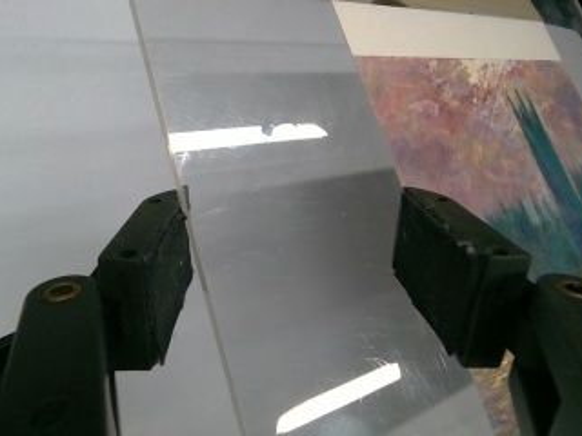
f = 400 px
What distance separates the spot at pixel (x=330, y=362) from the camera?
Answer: 175 millimeters.
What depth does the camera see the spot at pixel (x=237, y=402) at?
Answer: 153 millimeters.
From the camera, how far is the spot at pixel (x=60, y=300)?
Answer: 67 millimeters.
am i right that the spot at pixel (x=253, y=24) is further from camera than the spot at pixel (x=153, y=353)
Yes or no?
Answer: Yes.
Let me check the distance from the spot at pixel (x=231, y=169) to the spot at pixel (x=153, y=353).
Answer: 124 millimeters.
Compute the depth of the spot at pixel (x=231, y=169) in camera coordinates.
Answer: 191 millimeters.
